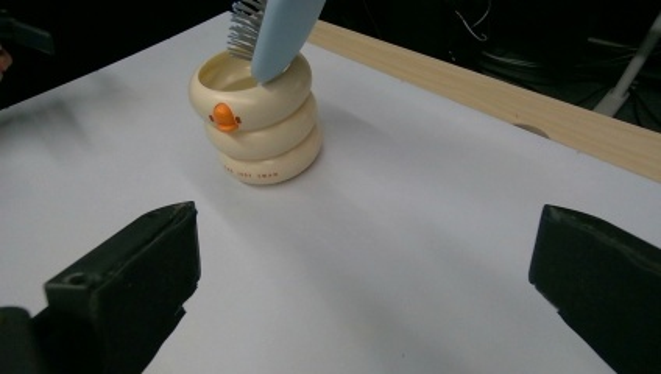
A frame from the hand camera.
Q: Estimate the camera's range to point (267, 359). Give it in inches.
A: 8.7 inches
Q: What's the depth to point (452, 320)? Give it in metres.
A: 0.222 metres
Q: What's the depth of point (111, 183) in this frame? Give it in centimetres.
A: 35.2 centimetres
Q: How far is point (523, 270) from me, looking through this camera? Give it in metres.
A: 0.239 metres
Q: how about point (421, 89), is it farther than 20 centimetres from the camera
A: Yes
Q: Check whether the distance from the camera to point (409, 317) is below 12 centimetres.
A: No
